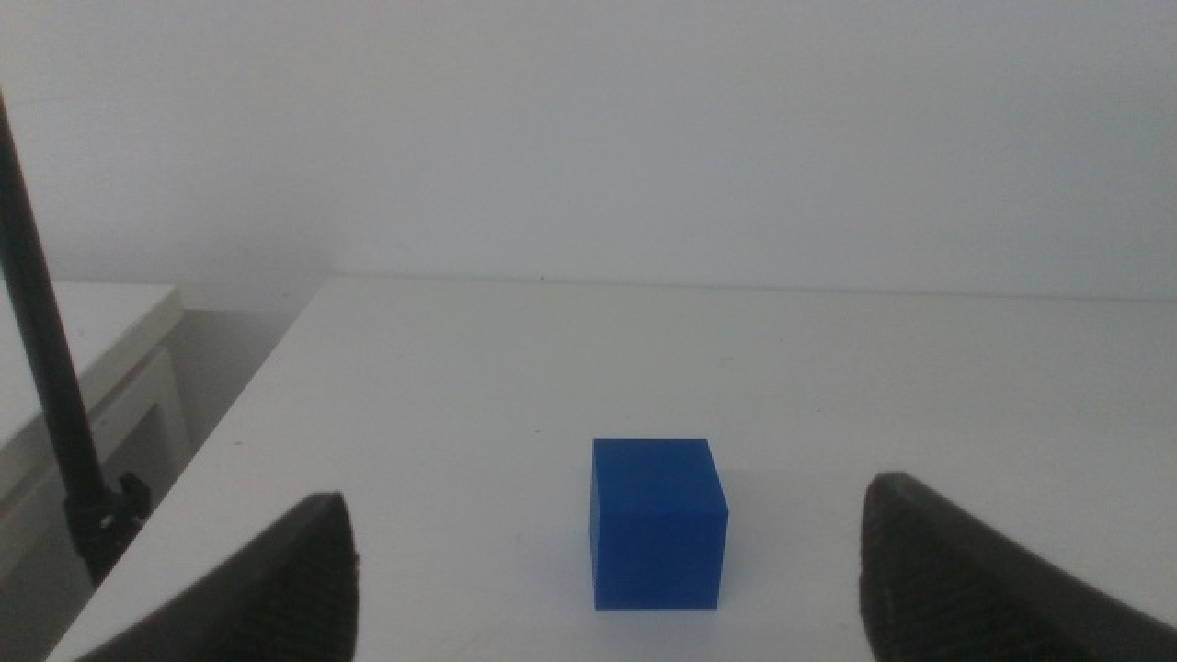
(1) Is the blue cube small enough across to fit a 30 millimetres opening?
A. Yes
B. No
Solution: B
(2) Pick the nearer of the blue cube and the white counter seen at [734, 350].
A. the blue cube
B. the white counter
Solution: A
